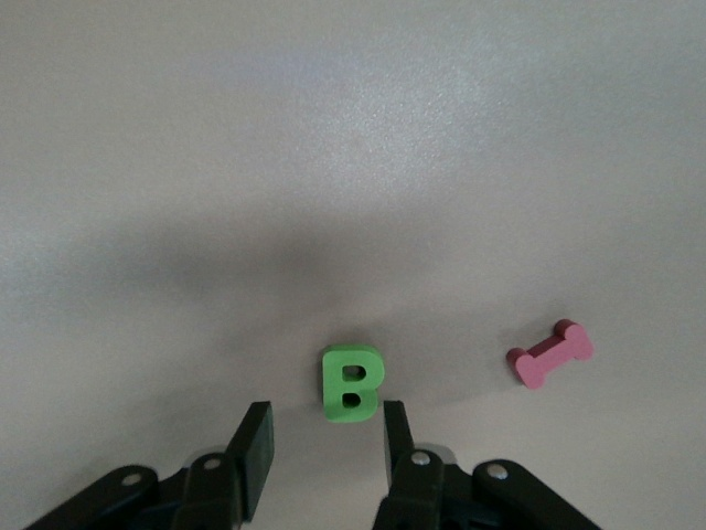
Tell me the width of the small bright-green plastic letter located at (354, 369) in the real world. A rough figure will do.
2cm.
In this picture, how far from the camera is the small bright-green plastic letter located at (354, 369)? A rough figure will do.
17cm.
